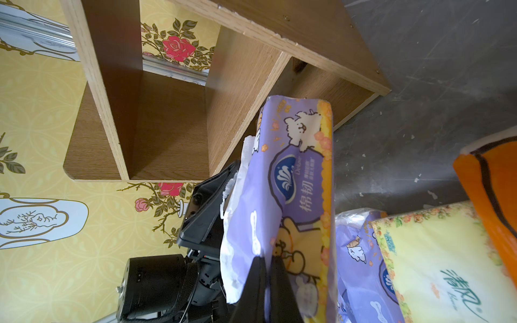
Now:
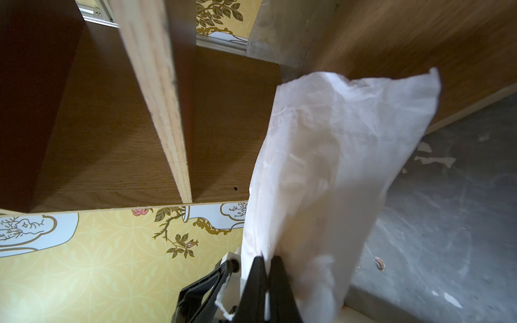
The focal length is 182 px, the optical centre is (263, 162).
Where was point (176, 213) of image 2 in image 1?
[172, 210]
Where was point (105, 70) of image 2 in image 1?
[158, 101]
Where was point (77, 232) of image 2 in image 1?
[86, 225]
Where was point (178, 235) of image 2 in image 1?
[173, 228]
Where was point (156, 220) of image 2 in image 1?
[155, 215]
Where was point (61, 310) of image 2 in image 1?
[68, 295]
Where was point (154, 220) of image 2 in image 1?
[154, 215]
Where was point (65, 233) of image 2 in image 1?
[75, 226]
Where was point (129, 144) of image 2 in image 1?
[176, 145]
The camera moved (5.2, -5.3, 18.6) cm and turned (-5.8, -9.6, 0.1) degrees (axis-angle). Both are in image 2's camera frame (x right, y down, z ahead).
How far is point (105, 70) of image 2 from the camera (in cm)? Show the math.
In image 1: (158, 101)
Lens distortion: small, but non-square pixels can throw off triangulation
Depth ~ 25.7 cm
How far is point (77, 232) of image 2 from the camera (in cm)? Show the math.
In image 1: (86, 225)
Lens distortion: small
Without the rotation = (86, 225) rotated by (5.8, 9.6, -0.1) degrees = (141, 199)
Parallax in x = 141 - 77 = 64 px
Pixels from centre = 141 - 263 = -122 px
Depth = (focal length * move right - pixels from centre * move ahead) / parallax = (182 * 5.2 - (-122) * 18.6) / 64 = (946.4 - (-2269.2)) / 64 = 3215.6 / 64 = 50.2 cm
